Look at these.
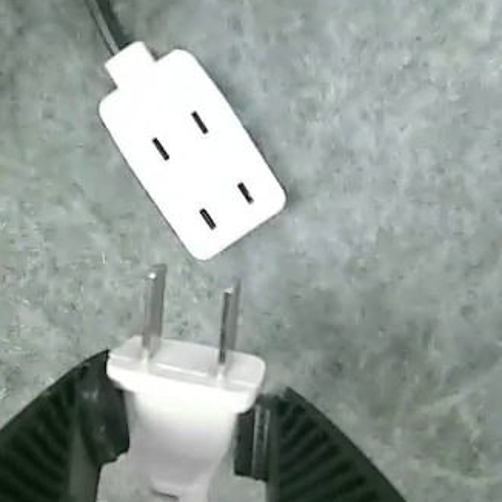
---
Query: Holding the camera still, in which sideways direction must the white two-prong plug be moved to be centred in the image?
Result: right
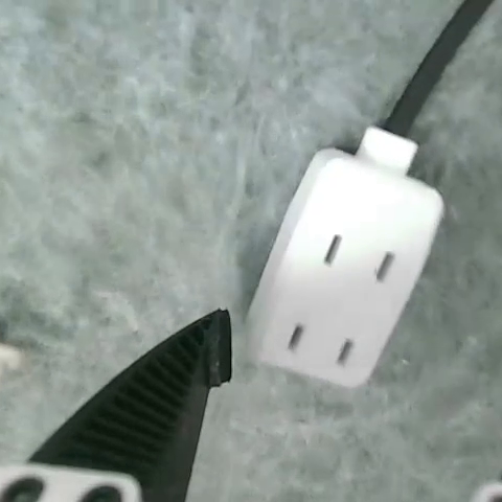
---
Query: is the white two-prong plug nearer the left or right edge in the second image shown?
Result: right
